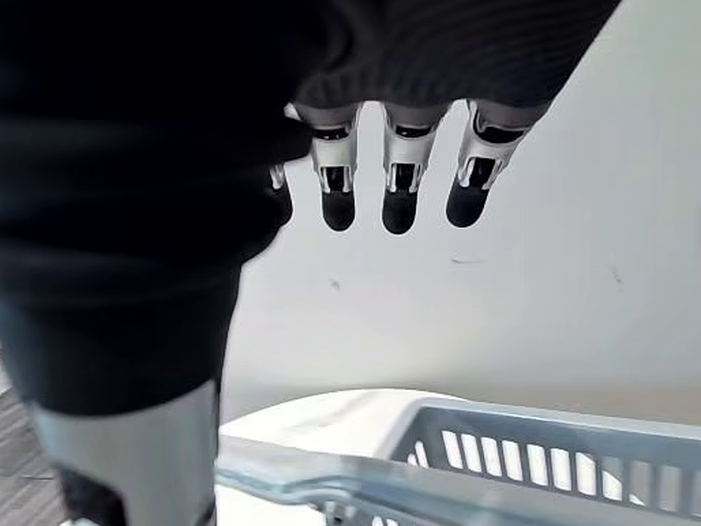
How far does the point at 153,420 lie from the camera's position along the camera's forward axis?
0.217 ft

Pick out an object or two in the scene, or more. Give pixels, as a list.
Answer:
- handle bar (476, 498)

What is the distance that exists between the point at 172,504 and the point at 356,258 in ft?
1.807

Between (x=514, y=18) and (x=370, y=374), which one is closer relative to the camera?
(x=514, y=18)

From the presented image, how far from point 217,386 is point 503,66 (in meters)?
0.079

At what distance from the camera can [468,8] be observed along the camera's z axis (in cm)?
6.5

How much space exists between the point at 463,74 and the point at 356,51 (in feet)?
0.073

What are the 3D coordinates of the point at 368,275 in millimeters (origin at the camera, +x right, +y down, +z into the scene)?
(27, 20, 627)

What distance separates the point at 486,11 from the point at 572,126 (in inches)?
20.46

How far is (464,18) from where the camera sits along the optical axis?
6.6 centimetres

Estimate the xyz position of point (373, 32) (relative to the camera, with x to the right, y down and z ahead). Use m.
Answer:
(0.003, -0.036, 0.066)

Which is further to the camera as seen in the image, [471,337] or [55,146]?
[471,337]

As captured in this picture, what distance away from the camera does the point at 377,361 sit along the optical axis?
2.222 ft

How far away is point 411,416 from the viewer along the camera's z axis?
321mm

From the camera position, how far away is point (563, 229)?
54.6 centimetres

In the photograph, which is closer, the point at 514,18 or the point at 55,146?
the point at 55,146

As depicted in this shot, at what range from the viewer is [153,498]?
7.2 centimetres

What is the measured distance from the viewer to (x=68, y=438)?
0.064 meters
